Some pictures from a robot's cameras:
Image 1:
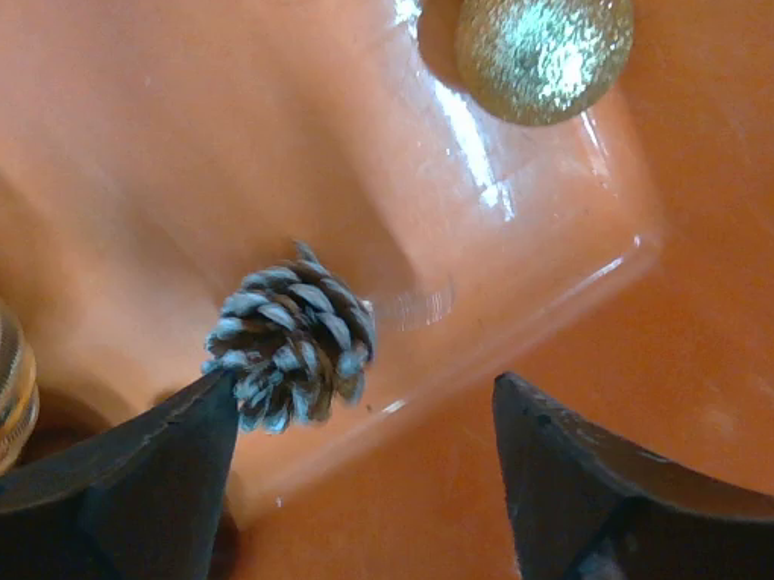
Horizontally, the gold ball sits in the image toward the right.
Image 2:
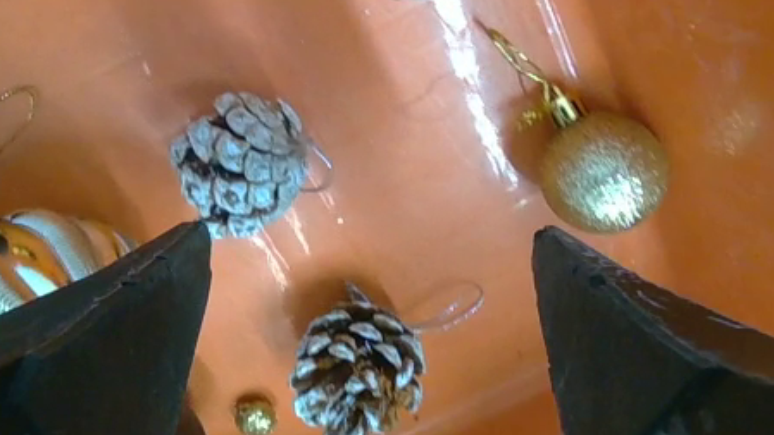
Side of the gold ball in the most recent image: right.
